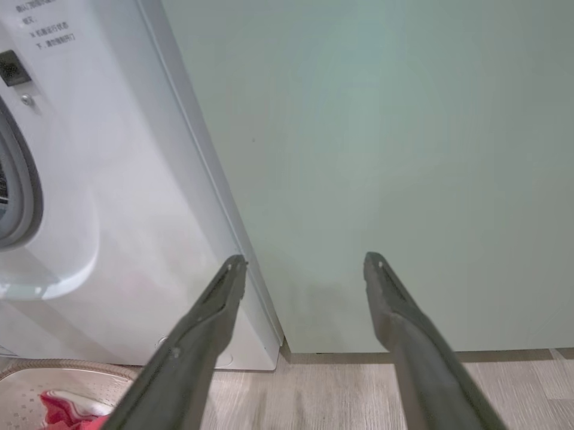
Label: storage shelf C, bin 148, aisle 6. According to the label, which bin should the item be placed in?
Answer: Bin 148.
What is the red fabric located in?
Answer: In the basket at the lower left.
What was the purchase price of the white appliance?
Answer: The photo cannot show that.
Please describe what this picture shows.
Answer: Two dark gripper fingers point toward a pale green panel, with a white front-loading washing machine on the left and a light basket holding red and white fabric on the wood-look floor.
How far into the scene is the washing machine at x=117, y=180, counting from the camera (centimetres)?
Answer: 24.4
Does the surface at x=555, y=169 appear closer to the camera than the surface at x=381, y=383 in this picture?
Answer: Yes.
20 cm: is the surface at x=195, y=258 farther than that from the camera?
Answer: Yes.
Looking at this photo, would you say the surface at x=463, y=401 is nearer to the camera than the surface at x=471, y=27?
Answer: Yes.
